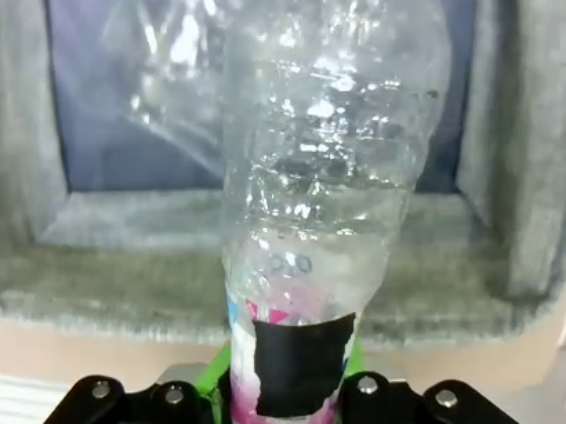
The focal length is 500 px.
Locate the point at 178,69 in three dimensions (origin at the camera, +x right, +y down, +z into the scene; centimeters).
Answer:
(-5.0, -6.9, 23.6)

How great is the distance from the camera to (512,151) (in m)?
0.227

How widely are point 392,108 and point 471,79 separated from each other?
17.3 cm

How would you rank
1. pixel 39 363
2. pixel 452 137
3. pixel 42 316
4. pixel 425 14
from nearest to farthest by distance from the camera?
pixel 425 14, pixel 42 316, pixel 452 137, pixel 39 363

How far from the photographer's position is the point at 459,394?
0.102 m

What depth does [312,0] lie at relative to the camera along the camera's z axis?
0.084m

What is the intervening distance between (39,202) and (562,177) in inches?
10.31

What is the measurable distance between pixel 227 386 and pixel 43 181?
192 millimetres

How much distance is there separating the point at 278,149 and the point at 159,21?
167 millimetres

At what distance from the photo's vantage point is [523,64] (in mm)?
199

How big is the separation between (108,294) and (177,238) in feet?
0.177

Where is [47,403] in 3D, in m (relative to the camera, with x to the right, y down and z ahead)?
(-0.285, 0.237, 0.545)

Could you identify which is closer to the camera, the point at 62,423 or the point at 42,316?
the point at 62,423

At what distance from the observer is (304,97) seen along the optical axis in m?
0.086

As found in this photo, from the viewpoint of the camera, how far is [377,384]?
0.108 m

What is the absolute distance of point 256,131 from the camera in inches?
3.61

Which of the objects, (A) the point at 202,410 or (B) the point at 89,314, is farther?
(B) the point at 89,314

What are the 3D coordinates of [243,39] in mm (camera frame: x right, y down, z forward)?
(-7, -33, 92)

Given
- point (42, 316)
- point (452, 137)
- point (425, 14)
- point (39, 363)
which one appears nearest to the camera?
point (425, 14)

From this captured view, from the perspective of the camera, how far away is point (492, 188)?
0.813ft

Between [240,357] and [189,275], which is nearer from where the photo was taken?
[240,357]

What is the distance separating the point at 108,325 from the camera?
0.211 metres

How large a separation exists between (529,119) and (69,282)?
0.230 meters
